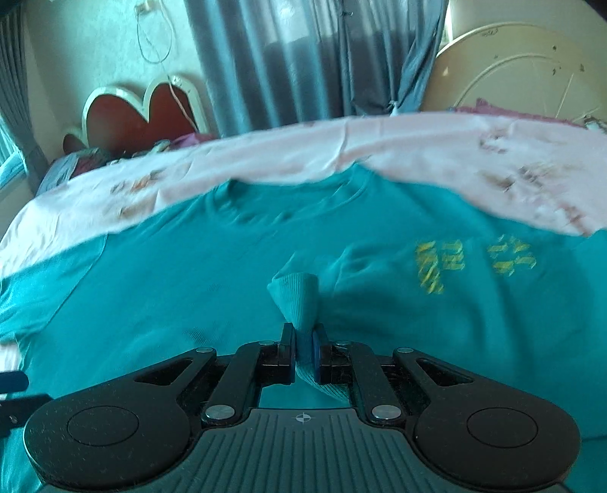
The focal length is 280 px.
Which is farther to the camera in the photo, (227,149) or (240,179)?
(227,149)

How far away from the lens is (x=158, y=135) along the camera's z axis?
154.3 cm

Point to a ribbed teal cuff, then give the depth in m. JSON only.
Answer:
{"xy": [300, 300], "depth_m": 0.139}

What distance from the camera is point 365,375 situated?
74 millimetres

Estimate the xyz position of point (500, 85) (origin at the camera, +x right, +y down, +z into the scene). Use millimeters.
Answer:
(1111, -998, 1052)

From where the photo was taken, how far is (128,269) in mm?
259

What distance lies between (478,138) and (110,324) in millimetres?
520

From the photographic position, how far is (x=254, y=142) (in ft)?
1.383

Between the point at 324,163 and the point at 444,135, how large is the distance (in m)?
0.198

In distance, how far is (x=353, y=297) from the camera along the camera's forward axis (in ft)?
0.583

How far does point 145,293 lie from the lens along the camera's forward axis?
22.8cm

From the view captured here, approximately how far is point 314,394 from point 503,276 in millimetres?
159

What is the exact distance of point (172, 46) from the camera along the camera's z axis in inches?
46.33

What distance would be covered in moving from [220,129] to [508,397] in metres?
1.758

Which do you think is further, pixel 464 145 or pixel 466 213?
pixel 464 145

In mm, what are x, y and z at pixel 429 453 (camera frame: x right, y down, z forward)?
(24, 37, 41)

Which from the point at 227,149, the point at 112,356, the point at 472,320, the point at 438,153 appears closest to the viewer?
the point at 472,320

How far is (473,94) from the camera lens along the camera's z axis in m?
1.143
